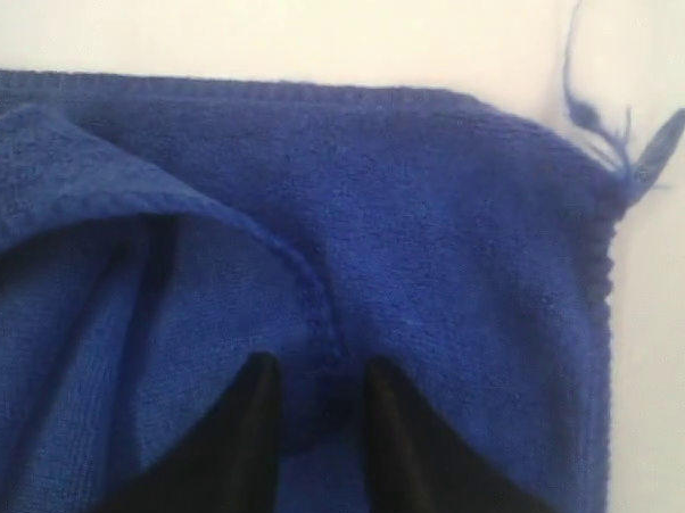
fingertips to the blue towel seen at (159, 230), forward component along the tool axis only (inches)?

It's 0.8 in.

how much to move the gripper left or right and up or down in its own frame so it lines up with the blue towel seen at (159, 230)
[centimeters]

Move 3.6 cm left and 3.1 cm up.

